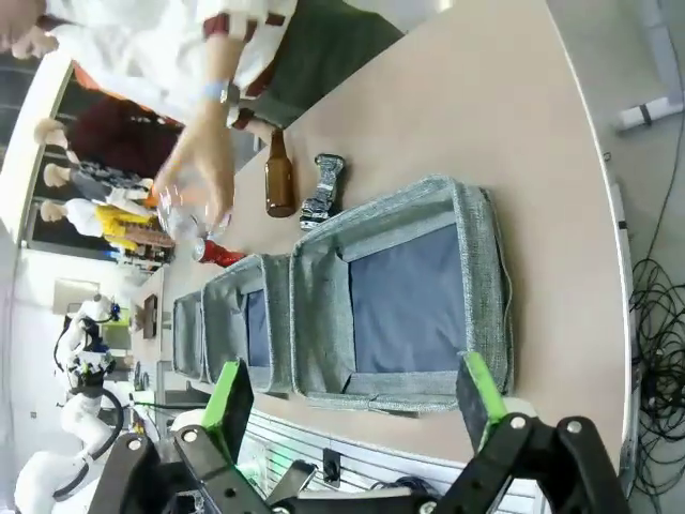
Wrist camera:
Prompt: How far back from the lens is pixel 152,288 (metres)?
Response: about 2.50 metres

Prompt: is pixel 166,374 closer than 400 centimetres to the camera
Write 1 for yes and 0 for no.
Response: 1

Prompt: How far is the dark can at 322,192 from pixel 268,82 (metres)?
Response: about 0.36 metres

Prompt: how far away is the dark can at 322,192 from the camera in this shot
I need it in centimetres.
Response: about 60 centimetres

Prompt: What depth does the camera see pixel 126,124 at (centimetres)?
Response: about 193 centimetres

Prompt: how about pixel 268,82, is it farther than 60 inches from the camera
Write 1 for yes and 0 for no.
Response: 0

